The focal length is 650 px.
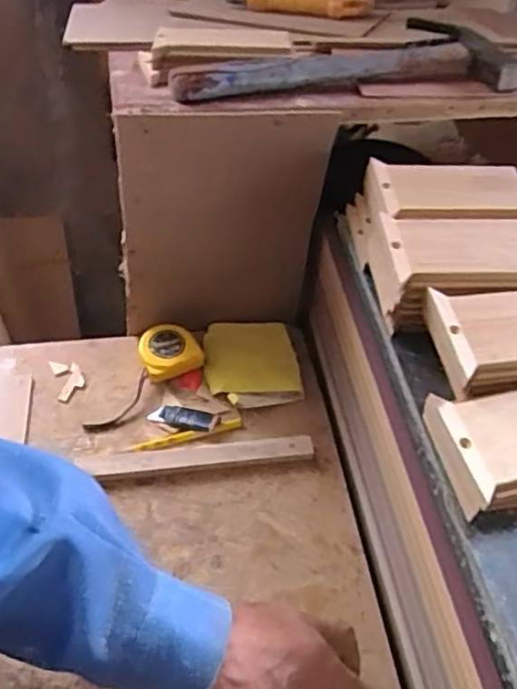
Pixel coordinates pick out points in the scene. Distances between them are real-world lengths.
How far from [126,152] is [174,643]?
14.42 inches

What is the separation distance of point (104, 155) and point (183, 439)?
30.55 inches

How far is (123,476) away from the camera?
55.9cm

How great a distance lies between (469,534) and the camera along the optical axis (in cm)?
38.4

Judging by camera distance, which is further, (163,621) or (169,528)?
(169,528)

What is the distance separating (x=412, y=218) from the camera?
484 millimetres

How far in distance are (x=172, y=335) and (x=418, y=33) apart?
375 mm

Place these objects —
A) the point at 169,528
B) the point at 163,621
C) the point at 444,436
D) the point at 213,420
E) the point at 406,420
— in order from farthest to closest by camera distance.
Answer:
the point at 213,420 > the point at 169,528 > the point at 406,420 > the point at 444,436 > the point at 163,621

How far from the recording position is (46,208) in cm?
132.7

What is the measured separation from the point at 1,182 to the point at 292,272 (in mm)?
881

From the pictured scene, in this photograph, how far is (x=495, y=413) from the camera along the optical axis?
0.404 meters

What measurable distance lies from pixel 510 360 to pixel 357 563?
0.731ft

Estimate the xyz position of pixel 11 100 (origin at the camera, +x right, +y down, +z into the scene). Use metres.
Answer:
(-0.428, -0.422, 1.115)

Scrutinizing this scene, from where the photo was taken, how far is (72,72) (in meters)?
1.089

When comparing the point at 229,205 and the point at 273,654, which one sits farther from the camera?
the point at 229,205

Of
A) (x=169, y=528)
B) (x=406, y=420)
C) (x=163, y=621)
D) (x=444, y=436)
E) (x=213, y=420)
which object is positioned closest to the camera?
(x=163, y=621)

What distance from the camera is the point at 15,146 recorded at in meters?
1.193

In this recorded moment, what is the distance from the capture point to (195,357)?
0.633 m

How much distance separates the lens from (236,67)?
52.2 cm

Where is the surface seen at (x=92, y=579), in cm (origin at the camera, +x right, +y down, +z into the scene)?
(-8.9, 12.6, 34.7)

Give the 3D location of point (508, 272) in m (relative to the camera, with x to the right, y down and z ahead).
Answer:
(0.174, -0.050, 0.455)

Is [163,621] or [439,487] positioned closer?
[163,621]

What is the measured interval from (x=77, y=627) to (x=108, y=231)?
1.076 m
